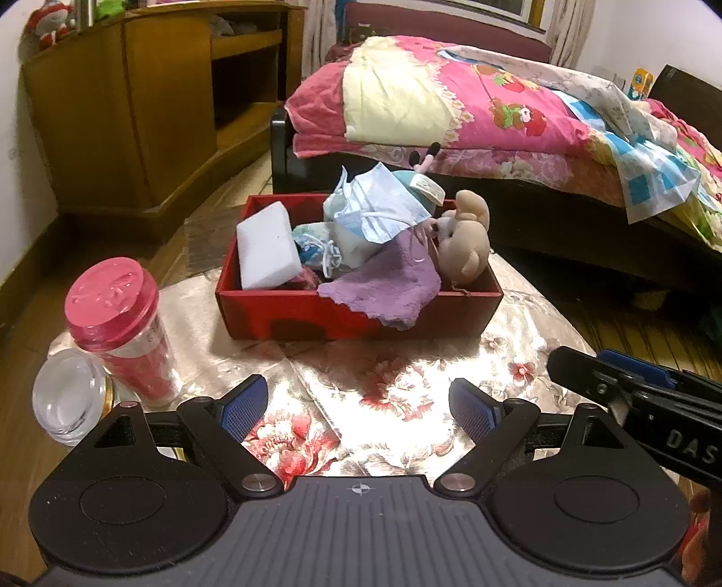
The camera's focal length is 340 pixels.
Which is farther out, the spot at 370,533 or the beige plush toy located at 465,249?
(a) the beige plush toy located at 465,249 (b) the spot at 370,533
(a) the beige plush toy located at 465,249
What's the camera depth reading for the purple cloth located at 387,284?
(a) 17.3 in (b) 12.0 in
(b) 12.0 in
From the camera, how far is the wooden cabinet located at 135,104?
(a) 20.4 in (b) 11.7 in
(a) 20.4 in
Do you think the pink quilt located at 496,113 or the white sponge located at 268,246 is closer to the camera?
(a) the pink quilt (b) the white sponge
(b) the white sponge
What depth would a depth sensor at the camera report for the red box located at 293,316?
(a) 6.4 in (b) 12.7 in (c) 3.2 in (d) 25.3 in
(b) 12.7 in
